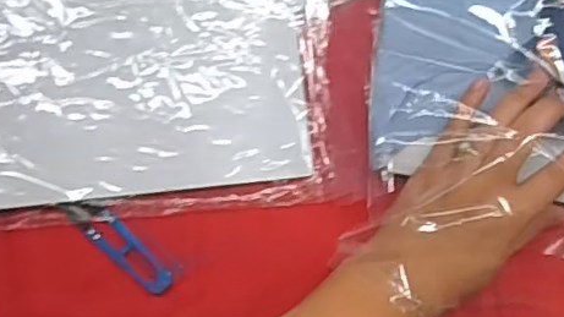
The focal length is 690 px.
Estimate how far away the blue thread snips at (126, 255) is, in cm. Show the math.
Edge pixels: (73, 205), (168, 291)
Actual size ≈ 9.1 cm
Apparent size = √((168 - 73)² + (291 - 205)²) = 128 px
Distance from the camera = focal length · actual size / apparent size = 690 · 9.1 / 128 = 49.1 cm
